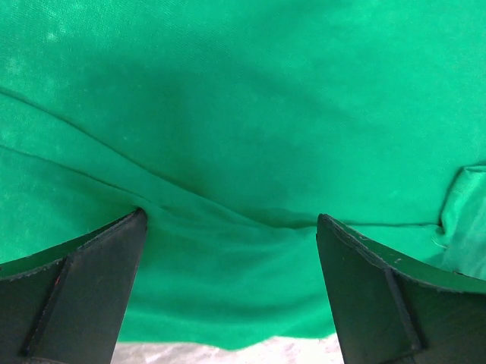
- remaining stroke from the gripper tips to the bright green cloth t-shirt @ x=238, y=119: 4 centimeters
